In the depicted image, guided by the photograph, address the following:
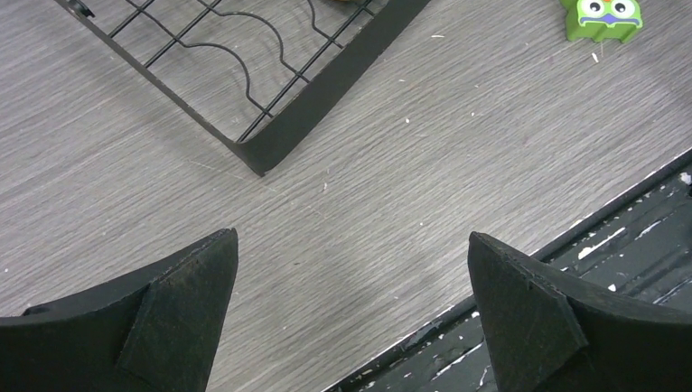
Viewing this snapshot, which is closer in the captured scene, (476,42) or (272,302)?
(272,302)

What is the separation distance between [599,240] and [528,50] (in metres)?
0.15

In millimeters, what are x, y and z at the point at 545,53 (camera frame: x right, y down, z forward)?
(157, -112, 300)

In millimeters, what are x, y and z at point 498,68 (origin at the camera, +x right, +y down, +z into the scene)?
(118, -99, 298)

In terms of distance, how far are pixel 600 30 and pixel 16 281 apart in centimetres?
45.9

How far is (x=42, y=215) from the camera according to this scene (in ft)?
0.92

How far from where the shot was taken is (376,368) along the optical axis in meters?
0.25

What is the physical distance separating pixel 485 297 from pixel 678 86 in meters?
0.29

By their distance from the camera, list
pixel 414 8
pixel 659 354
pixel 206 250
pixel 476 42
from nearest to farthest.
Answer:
pixel 659 354, pixel 206 250, pixel 414 8, pixel 476 42

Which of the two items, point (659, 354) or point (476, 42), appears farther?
point (476, 42)

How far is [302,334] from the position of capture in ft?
0.84

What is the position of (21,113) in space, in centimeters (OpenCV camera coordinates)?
(-24.5, -6.2, 29.9)

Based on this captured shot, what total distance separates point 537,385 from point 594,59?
298 millimetres

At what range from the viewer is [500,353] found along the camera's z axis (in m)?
0.11

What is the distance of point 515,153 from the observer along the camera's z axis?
0.923ft

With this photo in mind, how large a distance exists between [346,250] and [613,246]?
18.6 cm

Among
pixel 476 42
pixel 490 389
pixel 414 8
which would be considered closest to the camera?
pixel 490 389

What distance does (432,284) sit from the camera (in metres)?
0.26

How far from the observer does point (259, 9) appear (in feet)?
1.03

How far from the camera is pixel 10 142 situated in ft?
0.96

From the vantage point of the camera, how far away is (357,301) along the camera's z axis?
10.22 inches

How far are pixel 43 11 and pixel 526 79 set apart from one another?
0.39 meters

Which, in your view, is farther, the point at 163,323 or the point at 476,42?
the point at 476,42
